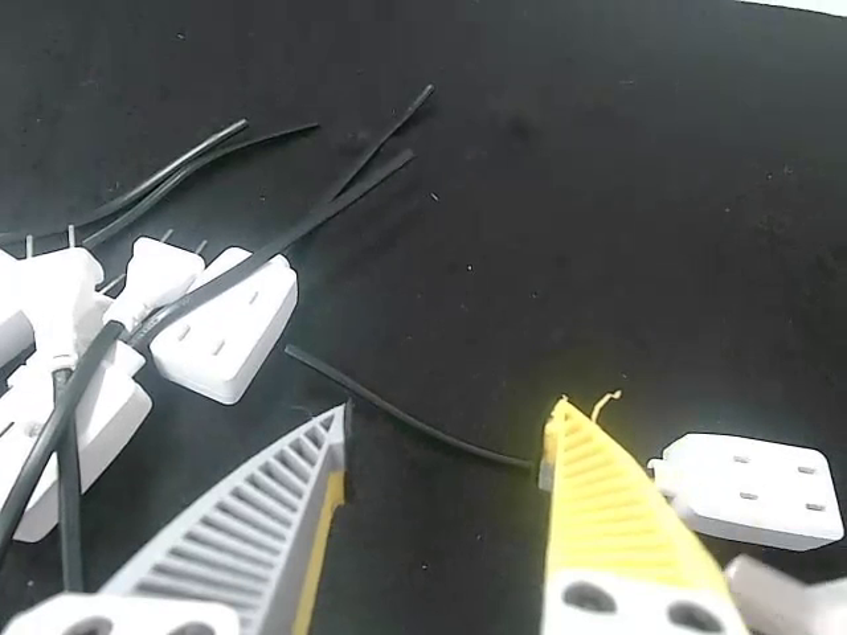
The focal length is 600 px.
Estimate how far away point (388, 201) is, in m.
0.27
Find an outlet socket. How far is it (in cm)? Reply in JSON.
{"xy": [226, 324], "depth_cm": 19.4}
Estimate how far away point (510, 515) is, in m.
0.20
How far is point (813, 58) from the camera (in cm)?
39.2
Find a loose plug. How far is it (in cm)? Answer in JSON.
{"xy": [156, 271], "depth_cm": 20.1}
